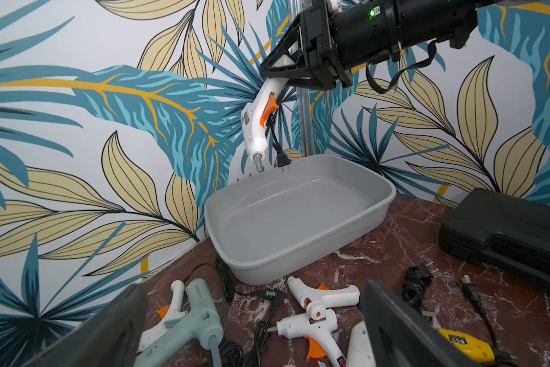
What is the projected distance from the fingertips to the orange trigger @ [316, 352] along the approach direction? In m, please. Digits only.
0.134

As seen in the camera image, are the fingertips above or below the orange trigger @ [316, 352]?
above

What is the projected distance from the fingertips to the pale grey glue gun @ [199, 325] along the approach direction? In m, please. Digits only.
0.165

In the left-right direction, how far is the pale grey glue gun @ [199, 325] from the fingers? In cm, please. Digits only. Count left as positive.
9.3

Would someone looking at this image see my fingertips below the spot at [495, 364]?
no

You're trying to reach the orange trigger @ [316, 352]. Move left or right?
right

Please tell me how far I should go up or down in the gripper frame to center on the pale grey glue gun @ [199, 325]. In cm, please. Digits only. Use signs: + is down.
31.7

